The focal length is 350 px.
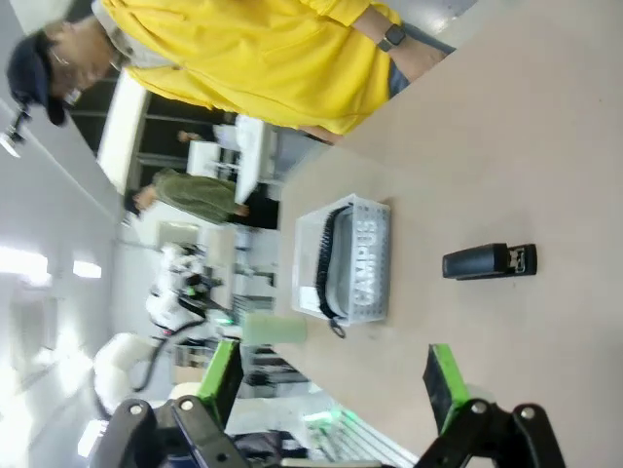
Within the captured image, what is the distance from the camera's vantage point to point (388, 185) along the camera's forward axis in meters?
0.53

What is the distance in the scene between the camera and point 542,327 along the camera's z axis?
0.949ft

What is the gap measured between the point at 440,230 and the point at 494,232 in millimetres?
87

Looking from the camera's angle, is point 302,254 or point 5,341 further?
point 5,341

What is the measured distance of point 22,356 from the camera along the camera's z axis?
6.329ft

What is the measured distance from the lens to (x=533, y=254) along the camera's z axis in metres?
0.29

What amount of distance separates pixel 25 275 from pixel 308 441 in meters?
2.48

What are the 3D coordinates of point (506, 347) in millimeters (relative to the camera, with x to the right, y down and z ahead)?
(216, 109, 327)

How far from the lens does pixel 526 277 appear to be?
0.31 m

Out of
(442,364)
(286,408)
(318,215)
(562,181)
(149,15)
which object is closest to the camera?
(442,364)

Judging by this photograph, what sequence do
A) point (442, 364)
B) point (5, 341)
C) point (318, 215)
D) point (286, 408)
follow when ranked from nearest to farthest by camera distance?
point (442, 364), point (318, 215), point (286, 408), point (5, 341)

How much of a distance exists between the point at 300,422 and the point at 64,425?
10.344 ft

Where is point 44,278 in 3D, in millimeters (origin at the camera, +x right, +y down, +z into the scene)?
(-2153, 274, 2374)

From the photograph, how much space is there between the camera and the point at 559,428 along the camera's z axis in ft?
0.81

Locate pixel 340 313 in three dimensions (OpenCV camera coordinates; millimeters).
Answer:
(52, 99, 507)

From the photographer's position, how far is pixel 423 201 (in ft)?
1.50

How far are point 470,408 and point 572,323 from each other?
0.867 feet

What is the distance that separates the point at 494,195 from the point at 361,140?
0.32 metres

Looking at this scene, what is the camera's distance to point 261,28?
0.49 m

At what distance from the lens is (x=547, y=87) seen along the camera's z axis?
0.916 ft

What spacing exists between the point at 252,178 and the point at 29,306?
2.23 metres

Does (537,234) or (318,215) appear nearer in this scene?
(537,234)
